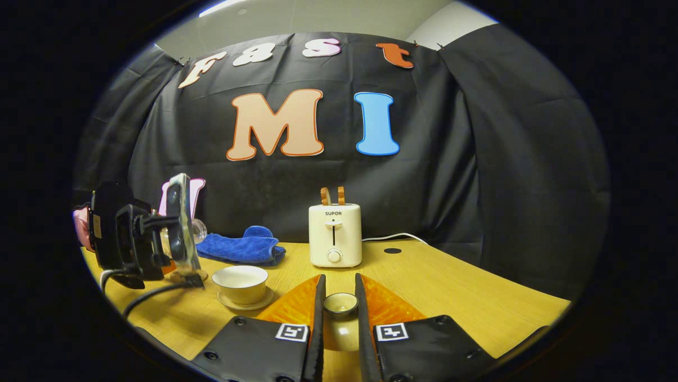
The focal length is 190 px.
Input: depth from camera for point (386,174)
Output: 64.7cm.
Input: please estimate depth for point (392,297)
Output: 9.2cm.
Input: What depth does the camera see point (223,97) at?
Output: 61.4cm.
Input: Point (406,69) — depth?
Output: 70.0cm.
